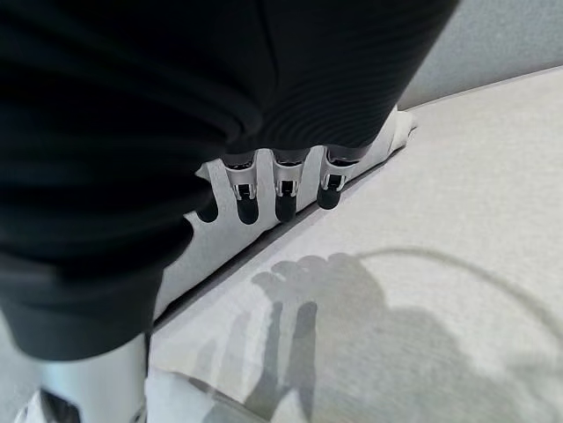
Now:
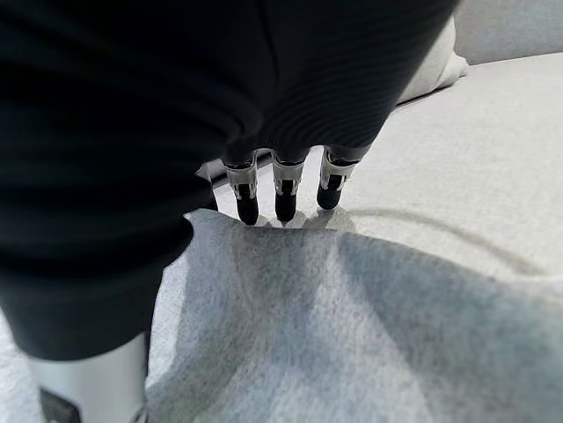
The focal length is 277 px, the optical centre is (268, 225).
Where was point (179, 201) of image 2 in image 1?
on the gripper
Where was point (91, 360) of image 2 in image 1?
on the gripper
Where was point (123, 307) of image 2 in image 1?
on the gripper
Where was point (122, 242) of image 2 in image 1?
on the gripper
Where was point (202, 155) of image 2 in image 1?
on the gripper
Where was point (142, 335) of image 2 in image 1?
on the gripper
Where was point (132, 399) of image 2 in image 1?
on the gripper
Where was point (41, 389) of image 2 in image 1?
on the gripper
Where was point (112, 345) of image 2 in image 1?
on the gripper
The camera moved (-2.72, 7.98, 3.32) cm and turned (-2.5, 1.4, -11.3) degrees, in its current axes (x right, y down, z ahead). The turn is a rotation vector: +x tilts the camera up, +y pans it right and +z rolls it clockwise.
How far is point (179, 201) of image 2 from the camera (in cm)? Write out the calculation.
In image 1: it moves with the camera, so can't triangulate
Estimated depth ~ 6.2 cm
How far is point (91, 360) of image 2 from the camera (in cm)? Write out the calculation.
In image 1: it moves with the camera, so can't triangulate
Estimated depth ~ 6.4 cm
